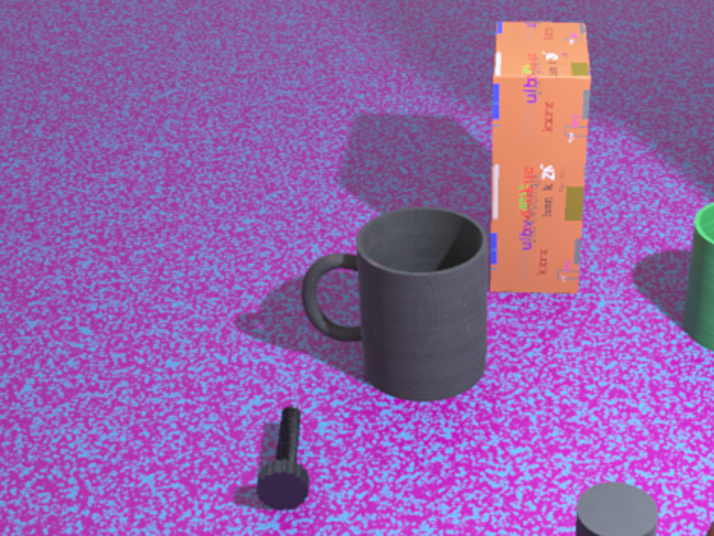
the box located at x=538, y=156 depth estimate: 780 mm
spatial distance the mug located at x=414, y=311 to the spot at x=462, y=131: 385 mm
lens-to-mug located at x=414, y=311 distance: 709 mm
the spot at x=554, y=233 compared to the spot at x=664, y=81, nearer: the spot at x=554, y=233
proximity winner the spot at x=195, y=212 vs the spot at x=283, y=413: the spot at x=283, y=413
